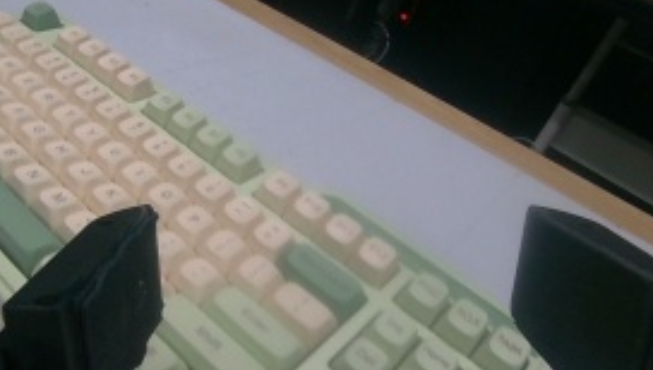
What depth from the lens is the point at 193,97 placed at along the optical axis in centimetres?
36.8

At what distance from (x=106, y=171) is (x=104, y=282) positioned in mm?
181

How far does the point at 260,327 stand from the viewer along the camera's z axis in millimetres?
187

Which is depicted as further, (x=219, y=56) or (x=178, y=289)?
(x=219, y=56)

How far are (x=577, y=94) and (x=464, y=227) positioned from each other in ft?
4.457

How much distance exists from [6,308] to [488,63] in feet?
5.628

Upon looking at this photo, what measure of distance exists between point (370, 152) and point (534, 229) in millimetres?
282

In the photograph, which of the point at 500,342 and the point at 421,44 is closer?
the point at 500,342

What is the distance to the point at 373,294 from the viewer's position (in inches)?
8.71

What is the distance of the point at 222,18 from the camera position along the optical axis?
50.1 centimetres

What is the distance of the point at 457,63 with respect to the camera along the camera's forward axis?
1705 mm

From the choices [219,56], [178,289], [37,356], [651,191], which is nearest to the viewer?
[37,356]

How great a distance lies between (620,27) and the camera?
1.421 meters

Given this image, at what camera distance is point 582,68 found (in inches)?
59.05

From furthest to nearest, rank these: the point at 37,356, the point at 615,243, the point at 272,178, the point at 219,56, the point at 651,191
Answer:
1. the point at 651,191
2. the point at 219,56
3. the point at 272,178
4. the point at 615,243
5. the point at 37,356

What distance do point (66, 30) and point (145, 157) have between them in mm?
124

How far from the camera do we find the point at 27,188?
0.694 ft

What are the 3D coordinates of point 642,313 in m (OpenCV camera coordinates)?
(0.044, 0.018, 0.074)

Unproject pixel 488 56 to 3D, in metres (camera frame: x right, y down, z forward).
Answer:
(0.488, -0.387, 1.644)

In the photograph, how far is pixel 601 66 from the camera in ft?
4.842

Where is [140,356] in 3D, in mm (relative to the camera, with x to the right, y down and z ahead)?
(-32, 29, 86)

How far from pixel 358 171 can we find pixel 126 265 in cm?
27.7

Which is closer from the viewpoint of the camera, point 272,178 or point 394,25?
point 272,178
